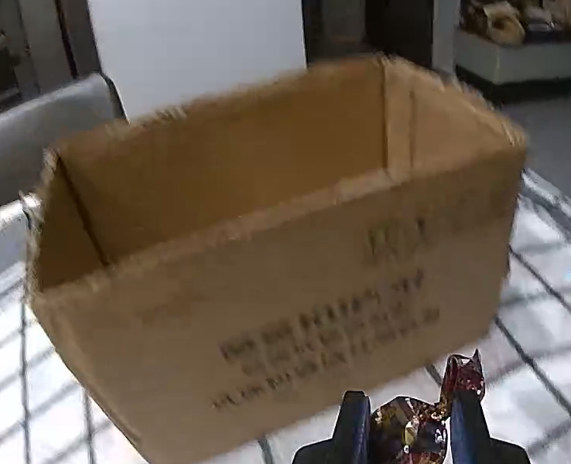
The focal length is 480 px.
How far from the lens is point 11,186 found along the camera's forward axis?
2.014 ft

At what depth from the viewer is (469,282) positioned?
9.64 inches

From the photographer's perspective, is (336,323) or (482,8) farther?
(482,8)

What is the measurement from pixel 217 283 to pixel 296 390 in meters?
0.095

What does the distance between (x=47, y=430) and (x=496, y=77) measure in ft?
7.647

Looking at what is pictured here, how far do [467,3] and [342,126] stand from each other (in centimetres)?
238.0

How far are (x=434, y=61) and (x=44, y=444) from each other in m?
2.863

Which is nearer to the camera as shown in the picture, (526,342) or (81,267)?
(81,267)

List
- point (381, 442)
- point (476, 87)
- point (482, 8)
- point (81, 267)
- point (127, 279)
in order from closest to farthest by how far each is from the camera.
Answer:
point (381, 442)
point (127, 279)
point (81, 267)
point (482, 8)
point (476, 87)

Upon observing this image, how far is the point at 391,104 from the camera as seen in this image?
0.324 meters

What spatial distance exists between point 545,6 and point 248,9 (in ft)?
6.074

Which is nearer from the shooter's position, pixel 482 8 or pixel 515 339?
pixel 515 339

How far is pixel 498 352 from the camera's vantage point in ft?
0.931

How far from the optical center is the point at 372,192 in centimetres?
18.6

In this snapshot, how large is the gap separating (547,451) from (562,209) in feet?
0.825

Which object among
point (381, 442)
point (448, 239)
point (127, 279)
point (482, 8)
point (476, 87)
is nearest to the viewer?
point (381, 442)

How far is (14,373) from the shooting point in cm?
34.7

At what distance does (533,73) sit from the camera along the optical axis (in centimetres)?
210.6

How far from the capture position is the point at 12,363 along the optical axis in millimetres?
357

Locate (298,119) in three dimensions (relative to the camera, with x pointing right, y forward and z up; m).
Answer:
(0.006, 0.319, 0.076)

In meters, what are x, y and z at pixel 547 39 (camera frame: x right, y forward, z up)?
(1.261, 2.027, 1.035)

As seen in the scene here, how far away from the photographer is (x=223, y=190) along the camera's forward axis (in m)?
0.331

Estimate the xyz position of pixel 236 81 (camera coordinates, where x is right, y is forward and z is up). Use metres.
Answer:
(-0.165, 1.397, 0.453)
